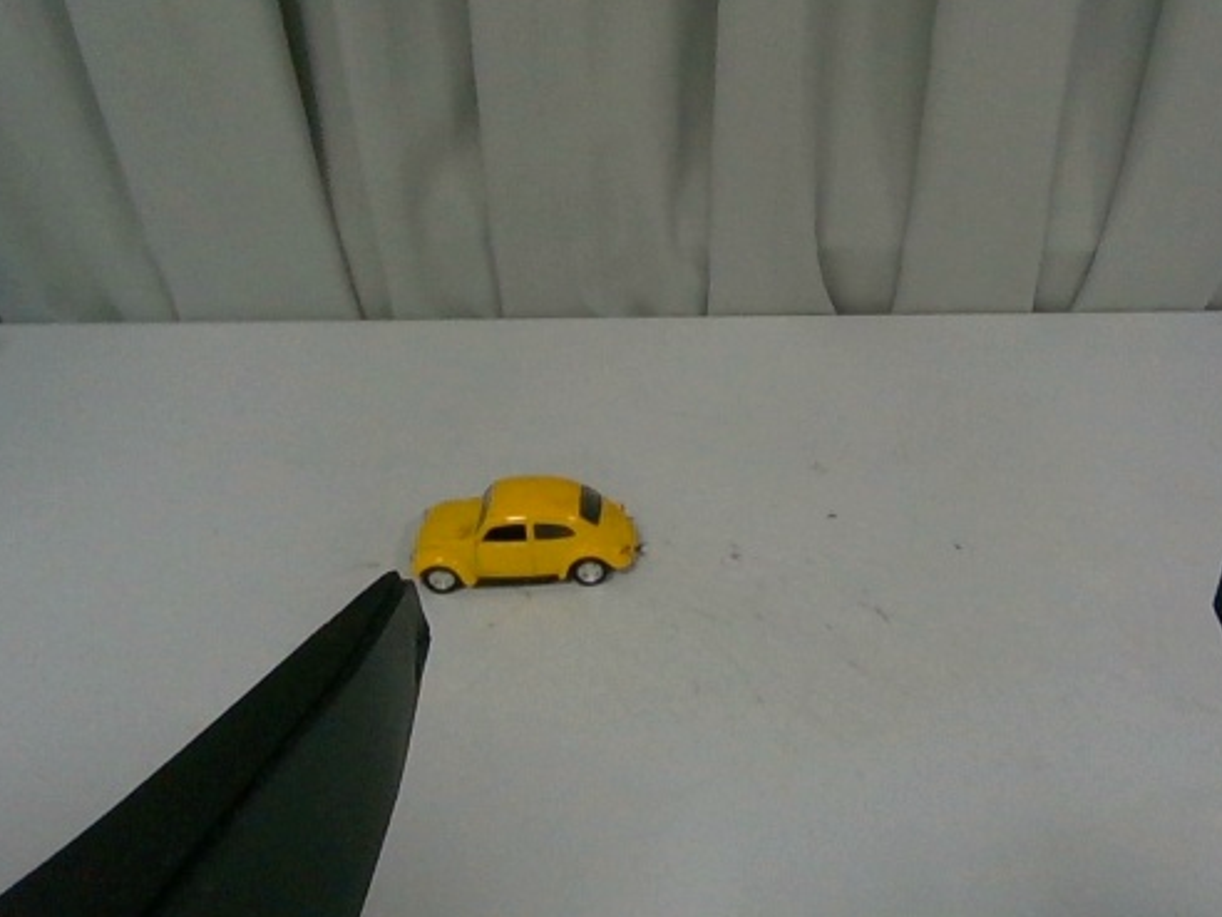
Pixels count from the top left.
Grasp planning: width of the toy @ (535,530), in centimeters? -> about 4.6cm
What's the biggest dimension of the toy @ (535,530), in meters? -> about 0.097m
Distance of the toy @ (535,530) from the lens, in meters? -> about 0.434m
